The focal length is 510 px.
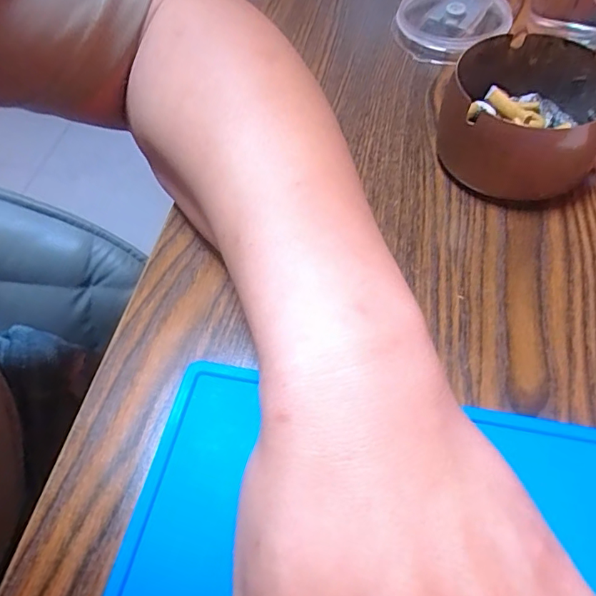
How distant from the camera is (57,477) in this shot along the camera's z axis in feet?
0.69

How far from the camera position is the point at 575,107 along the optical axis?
0.952 ft

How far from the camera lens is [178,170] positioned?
233mm

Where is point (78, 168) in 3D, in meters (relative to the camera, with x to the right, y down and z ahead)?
(-0.591, -0.348, 1.374)

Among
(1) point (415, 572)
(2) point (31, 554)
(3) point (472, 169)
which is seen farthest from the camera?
(3) point (472, 169)

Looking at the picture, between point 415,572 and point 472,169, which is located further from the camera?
point 472,169

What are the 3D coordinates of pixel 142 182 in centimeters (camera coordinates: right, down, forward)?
(-40.7, -30.3, 133.3)

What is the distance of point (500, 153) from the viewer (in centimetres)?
27.0

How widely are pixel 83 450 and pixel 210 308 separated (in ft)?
0.27

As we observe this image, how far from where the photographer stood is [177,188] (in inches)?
10.07

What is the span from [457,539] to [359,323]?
0.07 metres

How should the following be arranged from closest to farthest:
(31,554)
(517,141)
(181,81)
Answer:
(31,554)
(181,81)
(517,141)

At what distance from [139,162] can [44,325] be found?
0.86 m

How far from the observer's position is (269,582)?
5.65 inches

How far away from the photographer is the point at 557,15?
35.9cm

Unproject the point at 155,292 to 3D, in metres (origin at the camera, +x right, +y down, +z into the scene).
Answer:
(-0.072, -0.003, 0.259)

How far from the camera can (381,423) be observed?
15.1cm

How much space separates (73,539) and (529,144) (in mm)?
272

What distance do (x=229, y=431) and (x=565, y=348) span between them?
15.5 cm

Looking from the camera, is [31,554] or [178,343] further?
[178,343]

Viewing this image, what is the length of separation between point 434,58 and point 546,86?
8.6cm

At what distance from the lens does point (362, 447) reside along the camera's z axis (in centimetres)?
14.9

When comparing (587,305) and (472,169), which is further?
(472,169)
